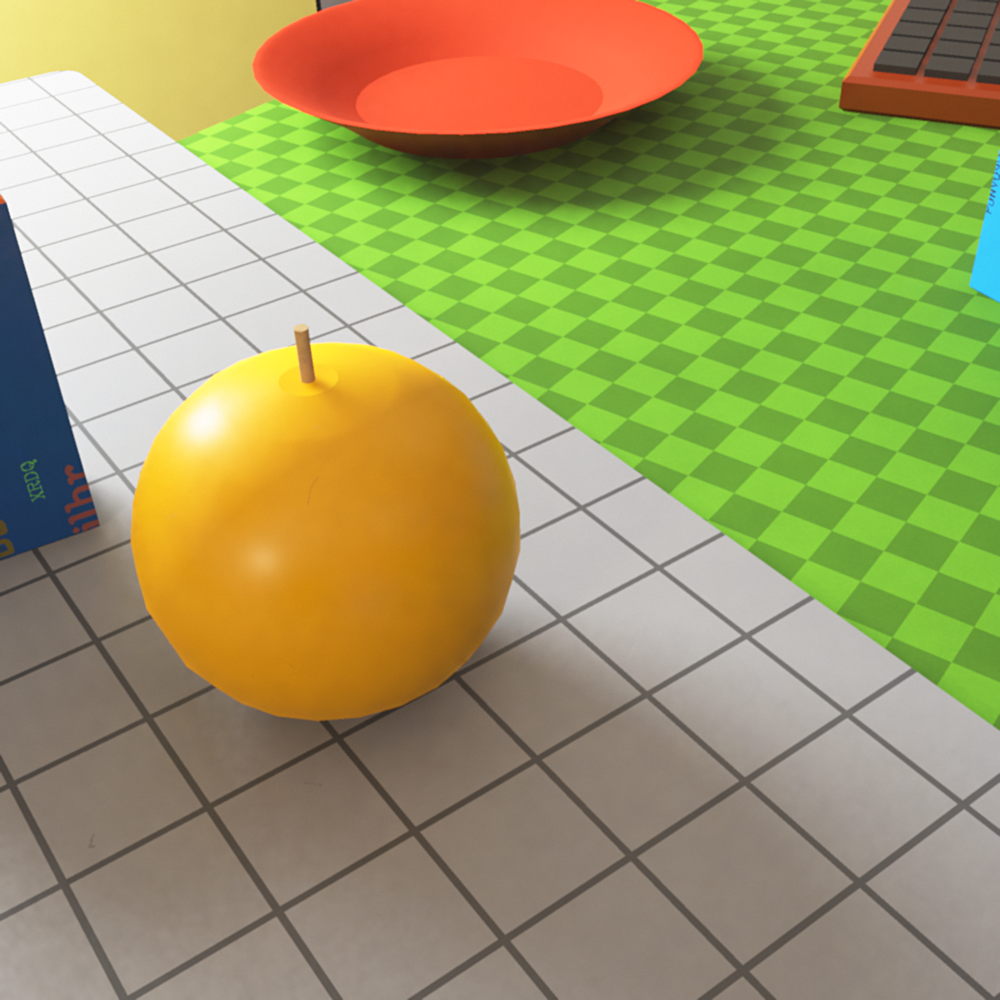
Question: How far back from the lens is the point at 888,753, in centimetres?
Answer: Around 23.1 cm.

Question: In three-dimensional space, how far apart are the plate at 477,70 and the point at 318,938, in centimetres?
Answer: Around 40.8 cm.

Question: Estimate how far the point at 364,339 lies from the point at 888,753 in the physical scene. In centimetres, please.
Answer: Around 19.0 cm.

Question: How much distance separates the camera from the point at 110,924, in centimetres?
Answer: Around 20.7 cm.

Question: Order the plate at 477,70 and the point at 364,339 by distance to the camera: which is closest?
Answer: The point at 364,339.

Question: Report the point-to-point distance between the point at 627,1 and the point at 391,665. In centimetres, please.
Answer: Around 40.6 cm.

Question: Give the depth of the point at 318,938 relative to the camera. In centimetres, please.
Answer: Around 20.4 cm.

